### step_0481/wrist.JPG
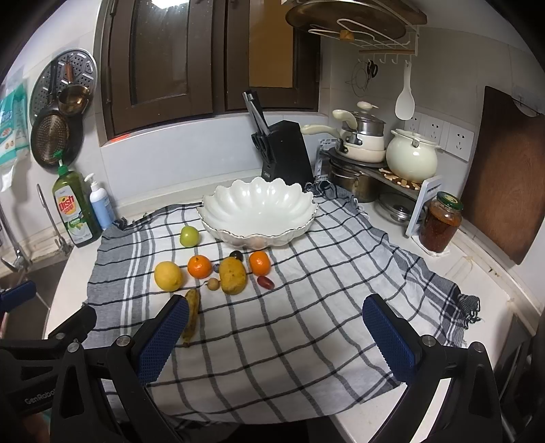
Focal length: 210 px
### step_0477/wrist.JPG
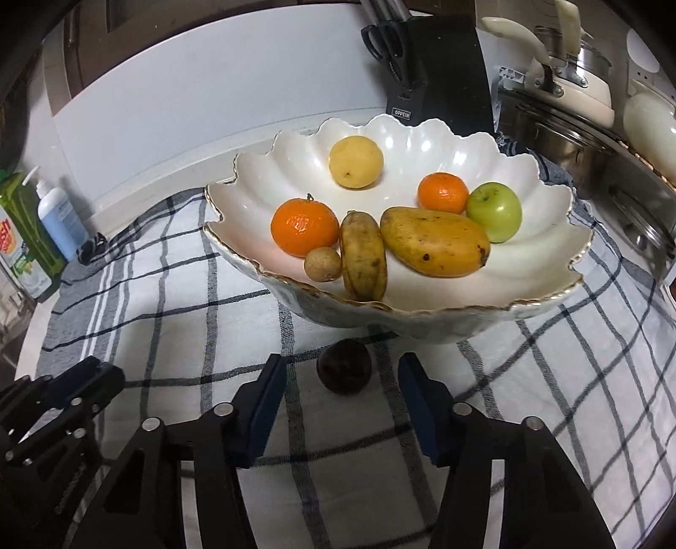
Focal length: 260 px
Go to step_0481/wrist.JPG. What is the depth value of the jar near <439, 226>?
Roughly 40.7 cm from the viewpoint.
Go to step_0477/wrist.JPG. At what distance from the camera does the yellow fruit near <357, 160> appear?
22.3 cm or so.
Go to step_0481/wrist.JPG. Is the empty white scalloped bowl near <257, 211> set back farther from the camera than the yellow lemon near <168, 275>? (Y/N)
Y
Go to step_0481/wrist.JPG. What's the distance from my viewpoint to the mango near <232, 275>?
It's 35.6 cm away.
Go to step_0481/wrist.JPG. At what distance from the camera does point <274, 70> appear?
Close to 57.8 cm.
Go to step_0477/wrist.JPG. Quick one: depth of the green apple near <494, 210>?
About 16.6 cm.
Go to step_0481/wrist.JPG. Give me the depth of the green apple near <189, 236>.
It's roughly 43.9 cm from the lens.
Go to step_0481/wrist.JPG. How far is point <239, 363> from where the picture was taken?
Its depth is about 25.7 cm.
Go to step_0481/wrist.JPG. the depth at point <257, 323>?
I'd say 31.4 cm.
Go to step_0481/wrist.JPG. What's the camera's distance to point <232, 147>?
62.2 cm, roughly.
